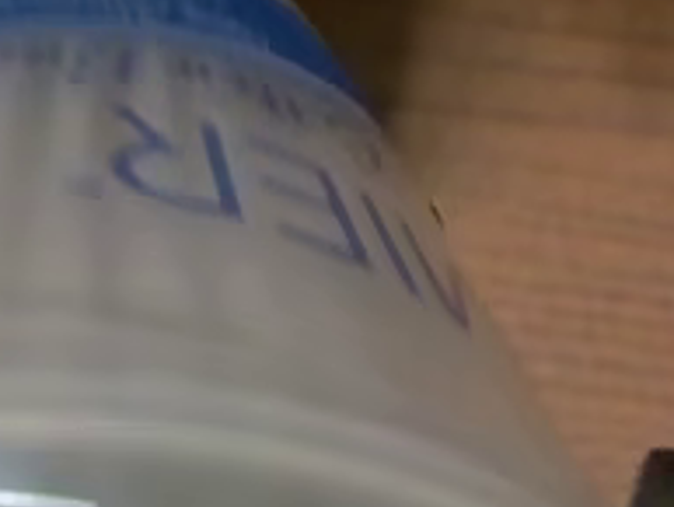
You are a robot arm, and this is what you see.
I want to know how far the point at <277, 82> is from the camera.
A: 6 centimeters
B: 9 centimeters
B: 9 centimeters

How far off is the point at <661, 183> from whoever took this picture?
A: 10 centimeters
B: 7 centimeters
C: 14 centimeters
C: 14 centimeters

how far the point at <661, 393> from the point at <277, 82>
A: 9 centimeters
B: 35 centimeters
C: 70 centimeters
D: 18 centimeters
A: 9 centimeters

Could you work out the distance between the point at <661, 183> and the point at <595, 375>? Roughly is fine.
3 centimeters

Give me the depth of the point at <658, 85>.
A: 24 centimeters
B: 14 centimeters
B: 14 centimeters

